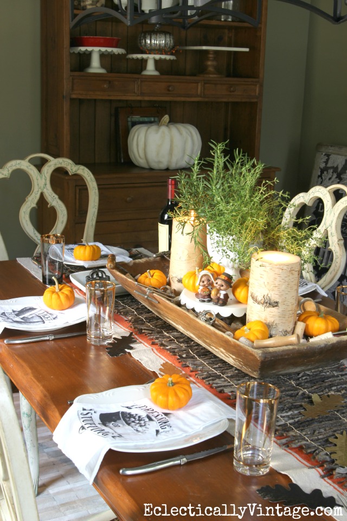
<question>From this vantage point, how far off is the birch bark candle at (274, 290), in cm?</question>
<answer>186.8 cm</answer>
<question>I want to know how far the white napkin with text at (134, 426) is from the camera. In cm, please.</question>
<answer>162.5 cm</answer>
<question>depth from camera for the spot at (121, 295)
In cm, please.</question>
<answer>237.7 cm</answer>
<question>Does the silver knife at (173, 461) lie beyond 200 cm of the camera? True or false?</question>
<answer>false</answer>
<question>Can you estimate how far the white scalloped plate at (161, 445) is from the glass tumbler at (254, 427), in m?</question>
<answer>0.163 m</answer>
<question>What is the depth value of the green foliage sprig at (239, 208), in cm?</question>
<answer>199.5 cm</answer>
